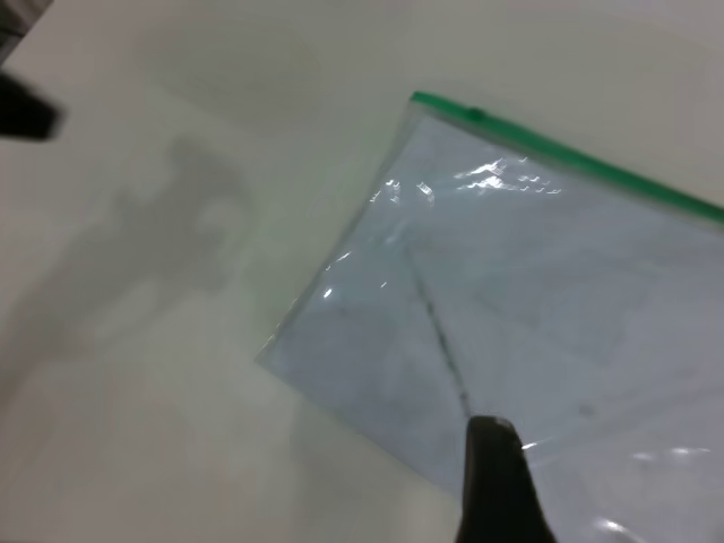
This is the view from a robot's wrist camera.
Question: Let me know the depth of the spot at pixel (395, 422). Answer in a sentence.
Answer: The z-distance from the camera to the spot at pixel (395, 422) is 0.381 m.

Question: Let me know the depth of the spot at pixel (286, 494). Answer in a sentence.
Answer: The z-distance from the camera to the spot at pixel (286, 494) is 0.389 m.

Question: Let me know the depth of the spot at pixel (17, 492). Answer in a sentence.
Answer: The z-distance from the camera to the spot at pixel (17, 492) is 0.444 m.

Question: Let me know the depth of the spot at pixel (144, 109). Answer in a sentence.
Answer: The z-distance from the camera to the spot at pixel (144, 109) is 0.505 m.

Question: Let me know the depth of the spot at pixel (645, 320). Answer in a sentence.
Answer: The z-distance from the camera to the spot at pixel (645, 320) is 0.355 m.

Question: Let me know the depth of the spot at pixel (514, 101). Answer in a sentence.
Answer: The z-distance from the camera to the spot at pixel (514, 101) is 0.417 m.

